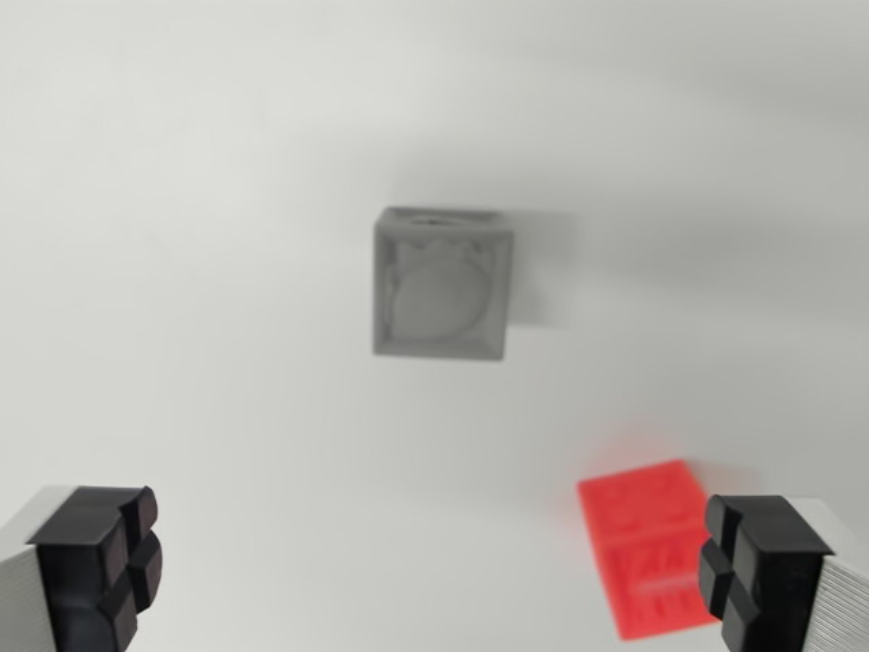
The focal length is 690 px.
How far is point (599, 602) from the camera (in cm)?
37.0
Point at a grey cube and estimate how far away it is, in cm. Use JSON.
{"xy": [441, 261], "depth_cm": 26.8}
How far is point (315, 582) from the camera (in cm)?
36.9
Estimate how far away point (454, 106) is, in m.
0.300
